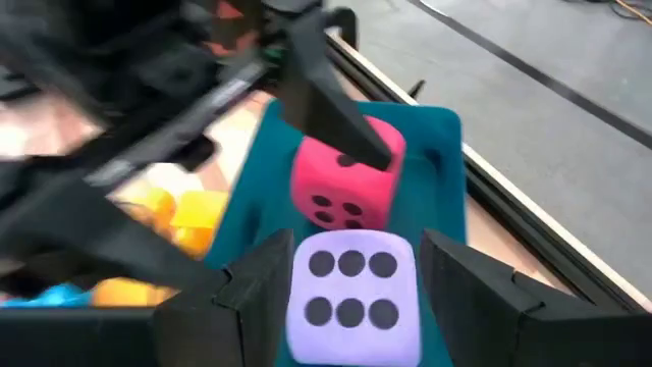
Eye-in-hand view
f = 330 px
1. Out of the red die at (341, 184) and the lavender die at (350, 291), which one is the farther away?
red die
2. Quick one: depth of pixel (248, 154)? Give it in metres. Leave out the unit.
0.291
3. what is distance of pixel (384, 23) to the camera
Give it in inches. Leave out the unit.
86.6
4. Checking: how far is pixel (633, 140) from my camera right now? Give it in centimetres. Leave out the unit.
148.4
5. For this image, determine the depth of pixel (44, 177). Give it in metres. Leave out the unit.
0.103
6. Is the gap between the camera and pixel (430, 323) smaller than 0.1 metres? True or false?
False.
